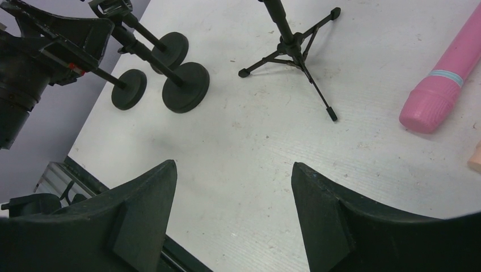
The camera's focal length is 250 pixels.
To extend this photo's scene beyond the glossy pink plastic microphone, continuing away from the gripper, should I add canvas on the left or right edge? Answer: right
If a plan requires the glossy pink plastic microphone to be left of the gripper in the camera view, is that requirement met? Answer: no
